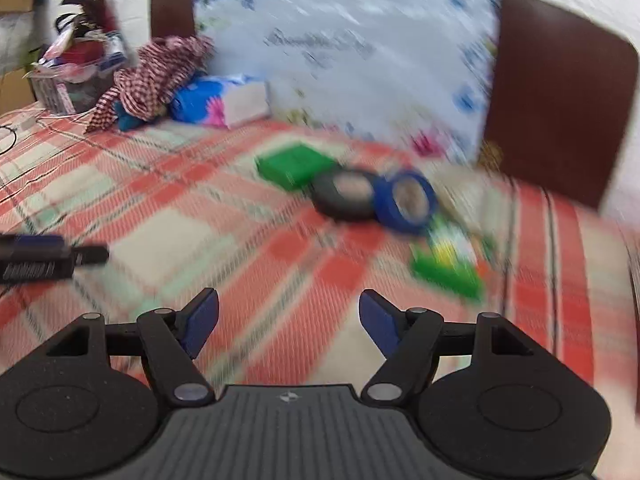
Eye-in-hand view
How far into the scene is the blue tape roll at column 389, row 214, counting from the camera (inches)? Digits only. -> 10.5
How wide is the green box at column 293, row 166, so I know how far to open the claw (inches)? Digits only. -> 2.7
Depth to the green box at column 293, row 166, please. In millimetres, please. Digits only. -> 329
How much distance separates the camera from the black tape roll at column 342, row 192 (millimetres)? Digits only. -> 300
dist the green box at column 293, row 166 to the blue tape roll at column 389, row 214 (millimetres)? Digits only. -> 112
